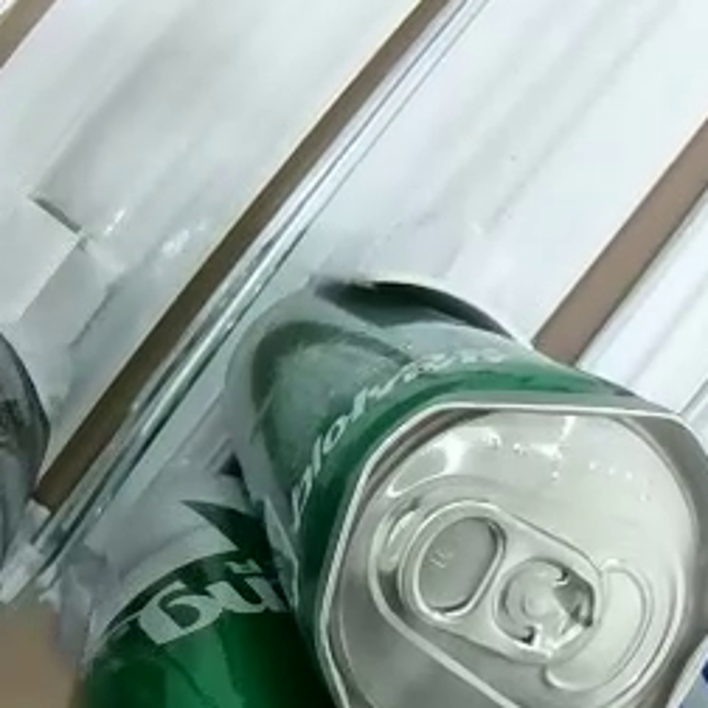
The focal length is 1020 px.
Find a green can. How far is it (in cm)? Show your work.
Pixel: (498, 532)
Edge pixels: (292, 602), (688, 428)
Apparent size = sqrt((688 - 292)^2 + (602 - 428)^2) = 433 px
Actual size ≈ 4.9 cm
Distance = focal length * actual size / apparent size = 1020 * 4.9 / 433 = 11.5 cm
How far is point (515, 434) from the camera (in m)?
0.11
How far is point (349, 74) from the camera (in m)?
0.22
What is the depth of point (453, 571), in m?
0.11
